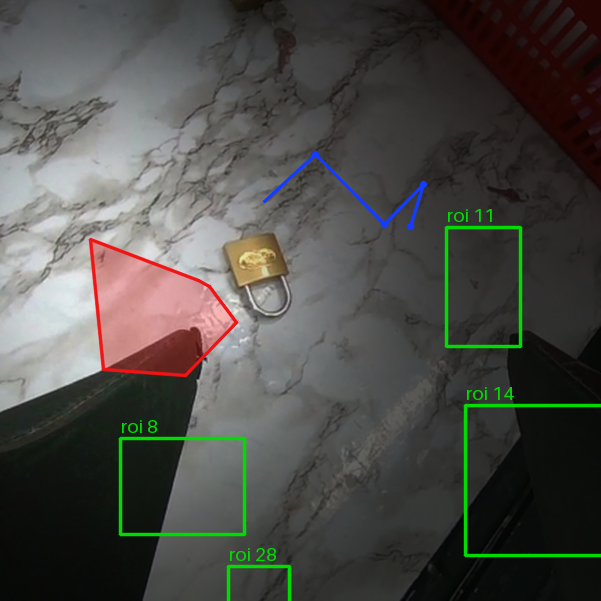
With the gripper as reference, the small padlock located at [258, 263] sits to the left.
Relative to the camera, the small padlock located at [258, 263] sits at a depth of 0.365 metres.
